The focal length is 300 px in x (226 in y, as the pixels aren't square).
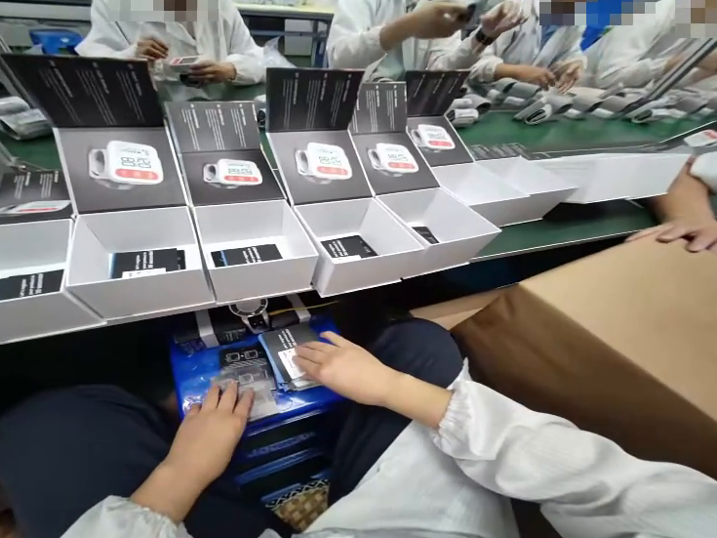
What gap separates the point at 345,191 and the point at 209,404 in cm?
41.4

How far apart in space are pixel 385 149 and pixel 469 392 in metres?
0.425

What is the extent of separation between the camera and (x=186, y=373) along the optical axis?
1.420ft

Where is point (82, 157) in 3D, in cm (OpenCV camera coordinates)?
(-29.5, -16.0, 28.3)

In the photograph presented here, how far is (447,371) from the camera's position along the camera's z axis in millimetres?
415

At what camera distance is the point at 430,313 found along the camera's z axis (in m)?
0.648

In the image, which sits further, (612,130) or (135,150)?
(612,130)

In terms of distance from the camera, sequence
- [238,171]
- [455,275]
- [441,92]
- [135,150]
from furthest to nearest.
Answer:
[455,275]
[441,92]
[238,171]
[135,150]

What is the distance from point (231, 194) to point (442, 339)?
396 millimetres

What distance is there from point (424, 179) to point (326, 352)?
0.347 metres

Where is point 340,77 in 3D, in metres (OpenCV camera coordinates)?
(-0.023, -0.290, 0.360)

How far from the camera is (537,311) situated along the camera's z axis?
1.358 ft

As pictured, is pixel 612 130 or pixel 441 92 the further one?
pixel 612 130

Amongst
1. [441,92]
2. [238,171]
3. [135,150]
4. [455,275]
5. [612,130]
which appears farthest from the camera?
[612,130]

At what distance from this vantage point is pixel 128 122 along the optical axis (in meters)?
0.303

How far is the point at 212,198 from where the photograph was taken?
34.3 cm

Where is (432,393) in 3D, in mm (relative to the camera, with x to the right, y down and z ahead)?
(82, 187, 359)

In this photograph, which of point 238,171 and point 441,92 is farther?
point 441,92

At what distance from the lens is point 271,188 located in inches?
15.14

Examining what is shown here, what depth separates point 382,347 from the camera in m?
0.475

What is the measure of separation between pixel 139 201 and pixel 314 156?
22.4cm

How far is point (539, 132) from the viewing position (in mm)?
1163

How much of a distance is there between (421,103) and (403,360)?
1.729 feet
